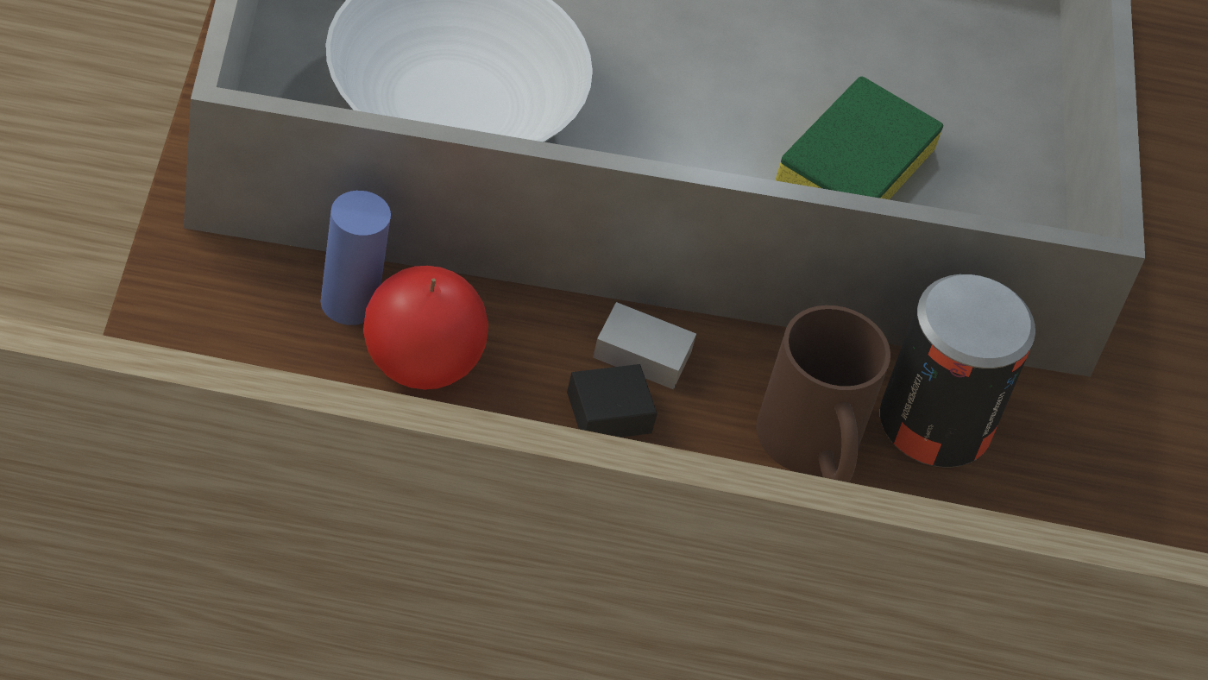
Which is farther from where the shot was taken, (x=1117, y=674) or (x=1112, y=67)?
(x=1112, y=67)

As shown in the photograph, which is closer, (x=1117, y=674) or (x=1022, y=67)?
(x=1117, y=674)

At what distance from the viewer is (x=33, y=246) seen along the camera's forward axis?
2.75m

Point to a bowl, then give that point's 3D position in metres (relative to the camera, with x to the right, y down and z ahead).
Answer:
[462,63], at (-0.097, -0.190, 1.918)

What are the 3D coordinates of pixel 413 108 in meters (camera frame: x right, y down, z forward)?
(-0.129, -0.157, 1.885)

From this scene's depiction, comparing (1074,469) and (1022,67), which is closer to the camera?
(1074,469)

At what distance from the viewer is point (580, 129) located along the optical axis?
1902mm

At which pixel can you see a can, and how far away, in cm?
[956,370], 169.0 cm

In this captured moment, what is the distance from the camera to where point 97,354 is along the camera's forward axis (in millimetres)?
1330

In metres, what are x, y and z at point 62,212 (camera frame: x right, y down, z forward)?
(-0.540, -0.127, 2.780)

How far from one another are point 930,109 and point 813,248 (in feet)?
0.82

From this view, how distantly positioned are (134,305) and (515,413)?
249 millimetres

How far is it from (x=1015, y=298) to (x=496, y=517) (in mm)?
474

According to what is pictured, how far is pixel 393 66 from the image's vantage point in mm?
1904

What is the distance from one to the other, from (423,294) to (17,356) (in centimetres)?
41.0

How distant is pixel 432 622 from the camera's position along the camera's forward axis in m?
1.45

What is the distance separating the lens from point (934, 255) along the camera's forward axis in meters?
1.76

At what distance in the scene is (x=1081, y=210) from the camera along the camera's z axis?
187.9cm

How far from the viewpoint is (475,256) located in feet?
5.88
